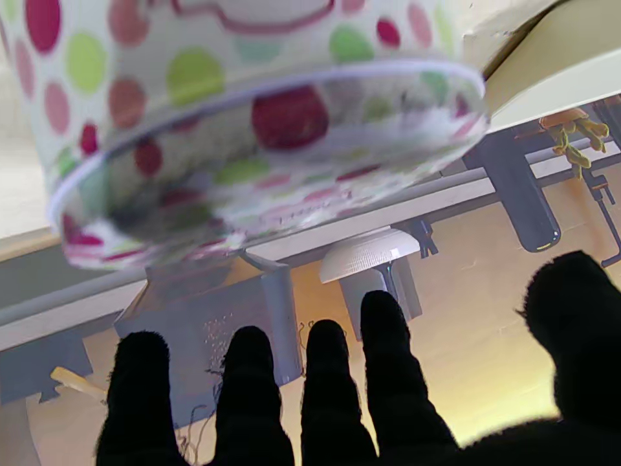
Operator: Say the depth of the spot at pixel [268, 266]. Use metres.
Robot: 0.455 metres
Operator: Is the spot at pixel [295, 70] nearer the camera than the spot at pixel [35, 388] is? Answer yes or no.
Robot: yes
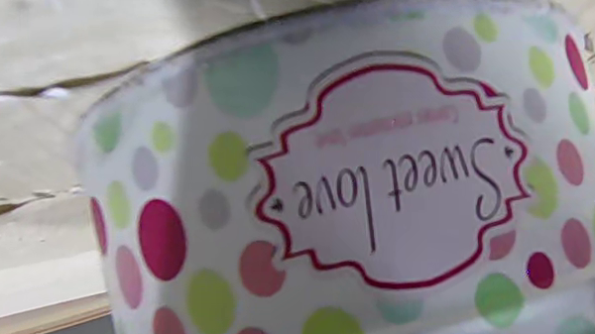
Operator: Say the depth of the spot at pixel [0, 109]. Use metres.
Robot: 0.108 metres
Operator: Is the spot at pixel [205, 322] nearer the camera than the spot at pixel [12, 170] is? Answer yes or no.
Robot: yes
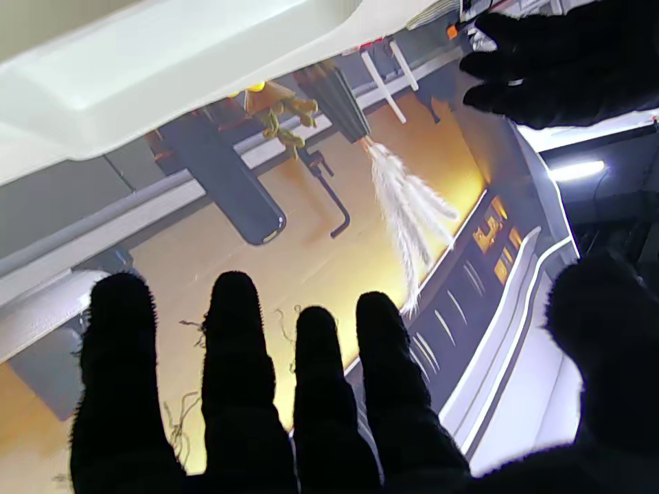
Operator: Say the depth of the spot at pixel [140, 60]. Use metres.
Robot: 0.307 metres
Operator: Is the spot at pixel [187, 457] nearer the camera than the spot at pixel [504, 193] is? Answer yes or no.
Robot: yes
